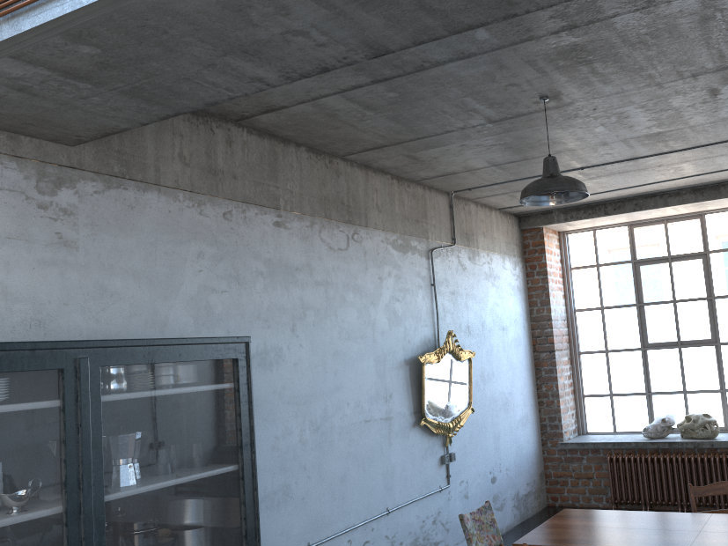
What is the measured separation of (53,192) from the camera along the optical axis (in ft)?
14.2

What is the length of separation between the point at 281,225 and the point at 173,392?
7.13 ft

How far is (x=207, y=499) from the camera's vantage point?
427 cm

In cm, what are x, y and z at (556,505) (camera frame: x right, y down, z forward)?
(254, 306, 1020)

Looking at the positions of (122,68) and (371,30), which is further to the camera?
(122,68)

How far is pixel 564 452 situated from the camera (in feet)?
33.4

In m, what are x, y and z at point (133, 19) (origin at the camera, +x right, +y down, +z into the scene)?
(-0.85, -0.94, 2.93)

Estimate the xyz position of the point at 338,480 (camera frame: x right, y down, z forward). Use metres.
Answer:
(-0.20, 1.67, 6.30)

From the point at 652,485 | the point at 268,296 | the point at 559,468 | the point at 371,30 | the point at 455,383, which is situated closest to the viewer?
the point at 371,30

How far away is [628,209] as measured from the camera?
9810mm

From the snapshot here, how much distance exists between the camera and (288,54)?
3334 millimetres

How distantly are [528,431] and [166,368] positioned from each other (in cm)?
683

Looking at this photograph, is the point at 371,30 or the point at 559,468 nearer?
the point at 371,30

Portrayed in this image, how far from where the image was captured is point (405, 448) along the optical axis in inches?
286

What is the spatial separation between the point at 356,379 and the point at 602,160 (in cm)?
333

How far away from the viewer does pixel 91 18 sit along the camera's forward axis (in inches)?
114

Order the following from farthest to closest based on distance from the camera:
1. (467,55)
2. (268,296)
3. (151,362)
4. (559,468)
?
(559,468) → (268,296) → (467,55) → (151,362)

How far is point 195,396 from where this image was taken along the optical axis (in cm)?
429

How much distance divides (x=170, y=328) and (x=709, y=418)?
7168mm

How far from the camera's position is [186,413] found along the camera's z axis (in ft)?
13.8

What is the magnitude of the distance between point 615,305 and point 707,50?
20.5ft

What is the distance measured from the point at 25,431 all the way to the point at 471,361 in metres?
5.70

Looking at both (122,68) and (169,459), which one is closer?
(122,68)
